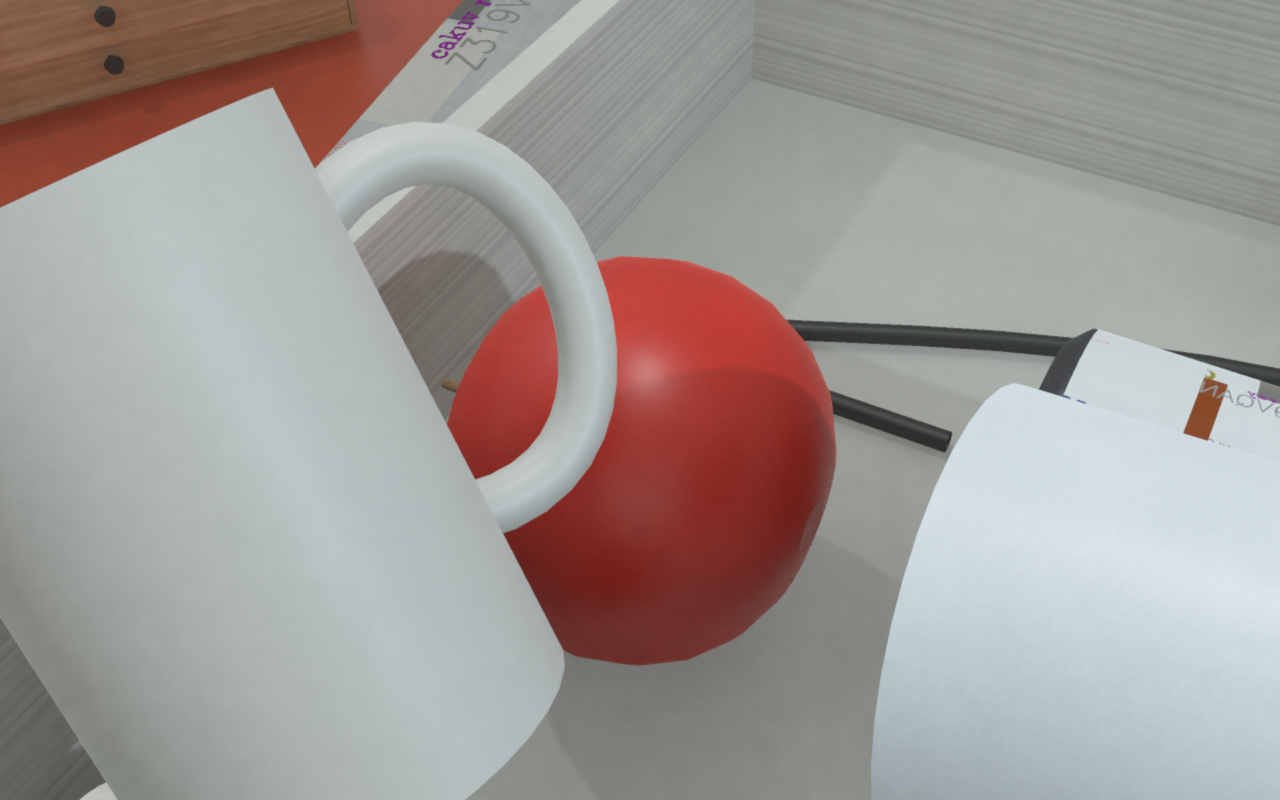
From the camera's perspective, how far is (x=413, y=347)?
33.6 cm

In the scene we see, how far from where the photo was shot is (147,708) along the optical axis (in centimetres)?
18.7

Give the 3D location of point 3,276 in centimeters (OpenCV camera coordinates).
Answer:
(-7.6, -1.5, 16.8)

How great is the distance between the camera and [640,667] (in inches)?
12.15

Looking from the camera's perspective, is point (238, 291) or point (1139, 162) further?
point (1139, 162)

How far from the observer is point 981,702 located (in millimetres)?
186

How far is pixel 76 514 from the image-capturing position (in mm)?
177

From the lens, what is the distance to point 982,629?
187 millimetres

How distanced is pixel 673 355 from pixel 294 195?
0.09m

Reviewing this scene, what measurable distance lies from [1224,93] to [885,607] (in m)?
0.19

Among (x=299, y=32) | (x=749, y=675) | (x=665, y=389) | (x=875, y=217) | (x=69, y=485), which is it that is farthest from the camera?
(x=299, y=32)

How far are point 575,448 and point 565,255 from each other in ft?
0.10

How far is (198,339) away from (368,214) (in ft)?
0.44

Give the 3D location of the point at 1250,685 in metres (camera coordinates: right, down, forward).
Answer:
(0.075, 0.035, 0.174)

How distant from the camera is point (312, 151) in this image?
1.98 metres

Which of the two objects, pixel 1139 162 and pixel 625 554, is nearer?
pixel 625 554

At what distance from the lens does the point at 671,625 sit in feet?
0.87
